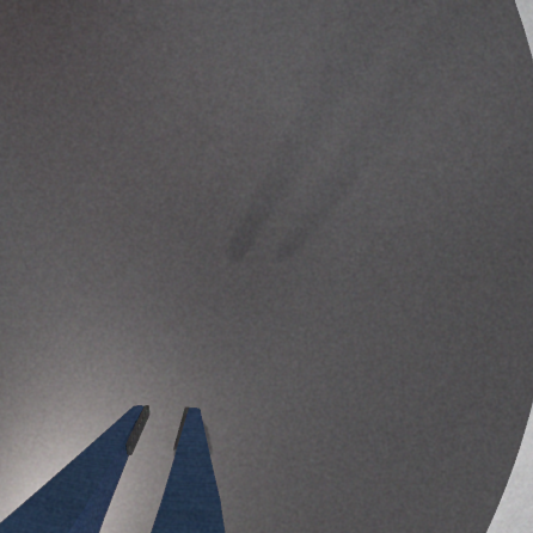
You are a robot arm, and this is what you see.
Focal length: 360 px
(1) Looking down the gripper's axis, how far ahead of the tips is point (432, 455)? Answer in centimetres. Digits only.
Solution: 4.3
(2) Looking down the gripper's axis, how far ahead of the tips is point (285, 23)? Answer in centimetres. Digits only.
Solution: 3.1
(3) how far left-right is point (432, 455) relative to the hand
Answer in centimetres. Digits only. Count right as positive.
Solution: 16.3
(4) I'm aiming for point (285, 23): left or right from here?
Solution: right
